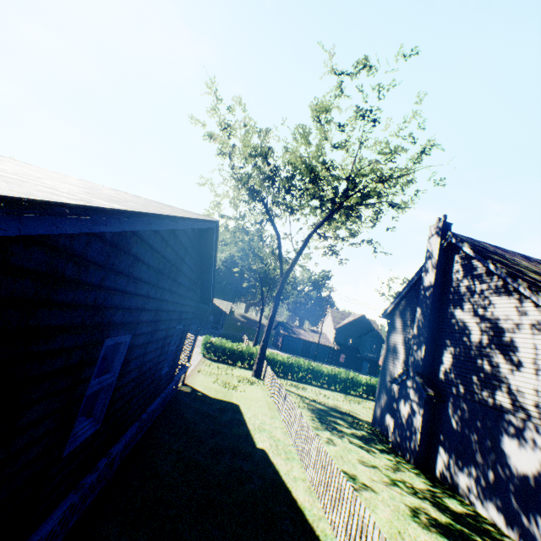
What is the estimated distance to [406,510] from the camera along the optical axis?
831 cm

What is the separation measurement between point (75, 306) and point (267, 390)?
17.9 meters

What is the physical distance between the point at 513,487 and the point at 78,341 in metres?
13.0

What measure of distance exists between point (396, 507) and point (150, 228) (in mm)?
10794

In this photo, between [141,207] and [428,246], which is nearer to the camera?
[141,207]

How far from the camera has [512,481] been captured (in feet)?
28.8

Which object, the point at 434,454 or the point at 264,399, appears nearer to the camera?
the point at 434,454

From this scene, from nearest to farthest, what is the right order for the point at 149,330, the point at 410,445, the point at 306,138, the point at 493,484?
1. the point at 149,330
2. the point at 493,484
3. the point at 410,445
4. the point at 306,138

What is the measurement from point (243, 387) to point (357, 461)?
8.68 m

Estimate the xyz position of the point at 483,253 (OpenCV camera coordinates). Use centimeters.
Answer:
(951, -77, 1205)

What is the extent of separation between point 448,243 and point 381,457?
431 inches

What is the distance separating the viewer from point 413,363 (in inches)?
547

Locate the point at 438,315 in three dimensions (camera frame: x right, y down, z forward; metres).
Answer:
(8.61, 2.32, 13.88)

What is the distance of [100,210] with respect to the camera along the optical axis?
6.16ft

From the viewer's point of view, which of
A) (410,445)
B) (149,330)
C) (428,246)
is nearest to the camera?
(149,330)

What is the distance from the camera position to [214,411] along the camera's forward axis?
40.4ft

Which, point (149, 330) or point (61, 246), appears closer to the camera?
point (61, 246)

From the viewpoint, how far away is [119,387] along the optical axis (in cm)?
509

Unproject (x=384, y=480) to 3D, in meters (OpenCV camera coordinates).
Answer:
(4.18, 7.72, 9.94)

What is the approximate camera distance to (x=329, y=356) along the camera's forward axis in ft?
174

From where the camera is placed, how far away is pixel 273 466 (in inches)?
349

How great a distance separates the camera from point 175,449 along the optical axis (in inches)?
328

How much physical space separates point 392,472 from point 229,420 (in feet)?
22.7
